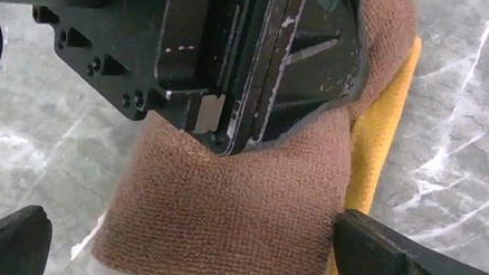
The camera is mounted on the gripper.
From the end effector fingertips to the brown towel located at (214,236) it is 1.7 cm.
